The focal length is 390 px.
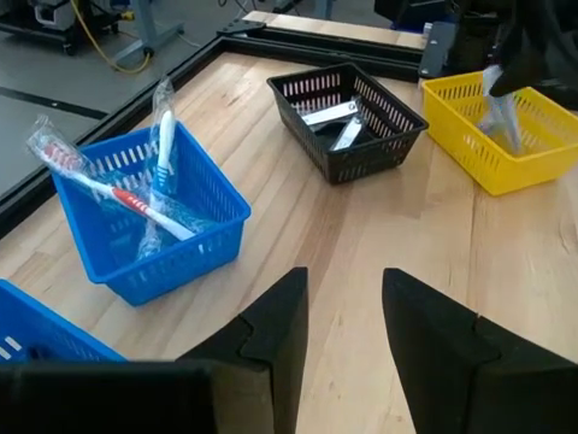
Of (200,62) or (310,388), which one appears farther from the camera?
(200,62)

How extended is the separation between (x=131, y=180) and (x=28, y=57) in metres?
3.022

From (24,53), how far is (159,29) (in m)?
0.901

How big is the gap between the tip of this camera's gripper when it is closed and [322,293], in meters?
0.197

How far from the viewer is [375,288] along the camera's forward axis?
30.3cm

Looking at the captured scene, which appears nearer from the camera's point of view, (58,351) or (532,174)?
(58,351)

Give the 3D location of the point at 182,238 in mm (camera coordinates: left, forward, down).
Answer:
(82, 309, 16)

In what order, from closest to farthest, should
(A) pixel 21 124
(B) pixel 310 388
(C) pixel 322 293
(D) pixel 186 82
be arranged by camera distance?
(B) pixel 310 388 < (C) pixel 322 293 < (D) pixel 186 82 < (A) pixel 21 124

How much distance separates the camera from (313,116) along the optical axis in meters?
0.453

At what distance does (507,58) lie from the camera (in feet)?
1.131

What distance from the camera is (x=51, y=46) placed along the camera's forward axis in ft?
9.252

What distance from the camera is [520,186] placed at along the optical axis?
36.7 cm

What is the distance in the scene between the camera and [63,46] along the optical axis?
9.018ft

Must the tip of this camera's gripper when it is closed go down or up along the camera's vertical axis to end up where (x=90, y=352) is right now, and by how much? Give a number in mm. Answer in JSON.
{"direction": "down", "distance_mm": 55}

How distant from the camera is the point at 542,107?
0.397 metres

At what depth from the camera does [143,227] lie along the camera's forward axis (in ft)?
1.129

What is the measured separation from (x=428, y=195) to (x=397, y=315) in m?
0.311

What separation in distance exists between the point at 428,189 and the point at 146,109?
13.45 inches

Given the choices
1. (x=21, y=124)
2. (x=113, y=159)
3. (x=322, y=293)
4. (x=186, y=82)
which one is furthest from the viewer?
(x=21, y=124)

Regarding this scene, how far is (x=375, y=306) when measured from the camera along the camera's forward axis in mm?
291

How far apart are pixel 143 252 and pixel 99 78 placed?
2.587 meters

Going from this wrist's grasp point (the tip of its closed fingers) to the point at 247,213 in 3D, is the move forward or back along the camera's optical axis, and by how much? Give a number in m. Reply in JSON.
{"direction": "forward", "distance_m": 0.174}

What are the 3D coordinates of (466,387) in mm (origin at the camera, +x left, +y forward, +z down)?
(-28, 59, 27)

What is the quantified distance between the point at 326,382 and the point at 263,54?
502 mm

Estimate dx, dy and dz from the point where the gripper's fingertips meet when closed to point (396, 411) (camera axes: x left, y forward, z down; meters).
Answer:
(-0.051, 0.130, 0.102)

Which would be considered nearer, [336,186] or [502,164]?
[502,164]

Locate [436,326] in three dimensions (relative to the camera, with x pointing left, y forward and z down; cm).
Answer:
(-2.7, 6.9, 2.0)
